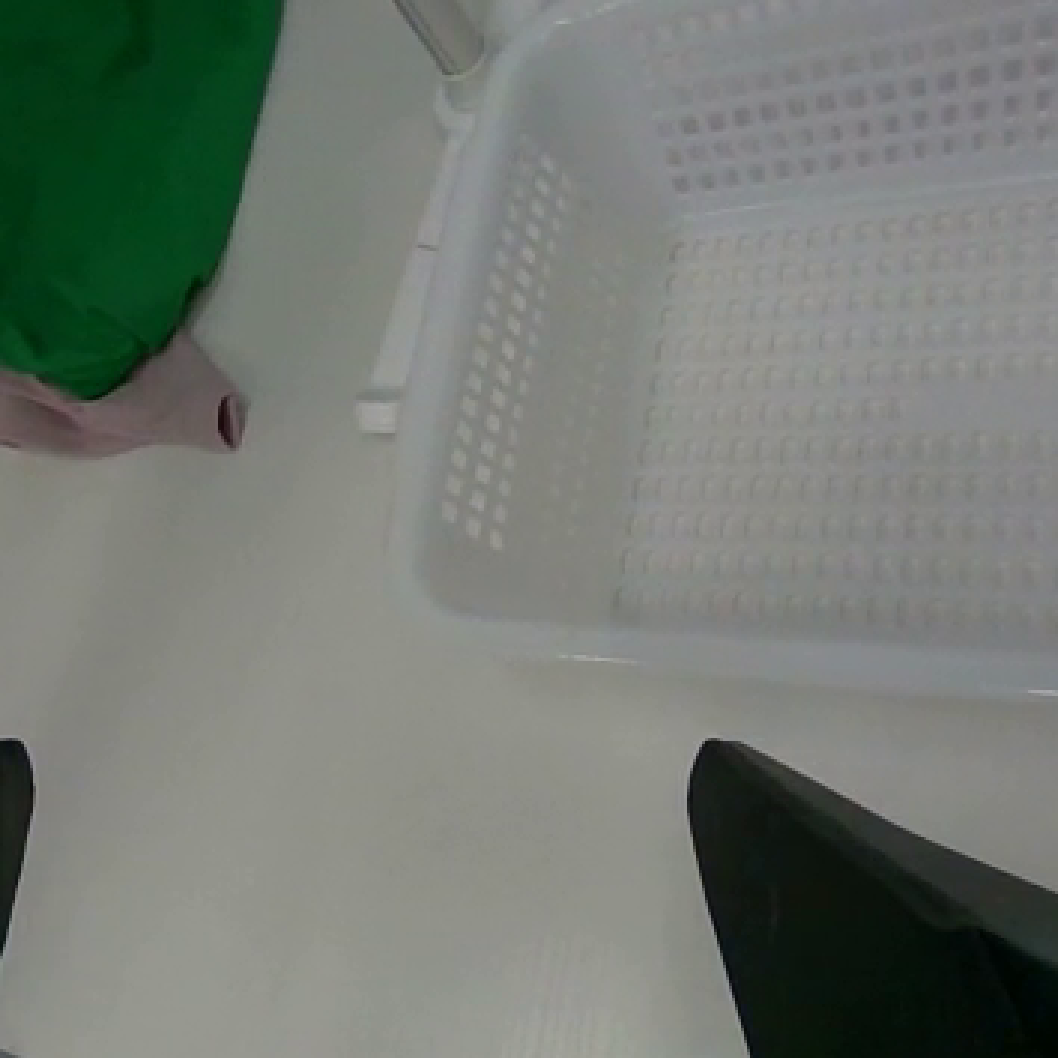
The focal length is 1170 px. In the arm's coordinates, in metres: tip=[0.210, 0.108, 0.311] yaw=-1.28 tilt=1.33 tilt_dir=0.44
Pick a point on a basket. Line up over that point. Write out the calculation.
Basket: at (868, 351)
Going straight down, the gripper lands at: (820, 983)
Gap right in the picture ~ 0.054 m
Gap up in the picture ~ 0.228 m
Picture right, in the arm's axes = (cos(yaw), sin(yaw)) = (cos(-1.28), sin(-1.28)) = (0.287, -0.958)
Picture up, in the arm's axes = (-sin(yaw), cos(yaw)) = (0.958, 0.287)
Move = gap right * picture right + gap up * picture up = 0.054 * (0.287, -0.958) + 0.228 * (0.958, 0.287) = (0.234, 0.014) m
Goal = tip + move = (0.210, 0.108) + (0.234, 0.014) = (0.444, 0.122) m
Distance to move = sqrt(0.234**2 + 0.014**2) = 0.234 m
Lined up to begin with (within 0.02 m)? 0.234 >= 0.02, so no
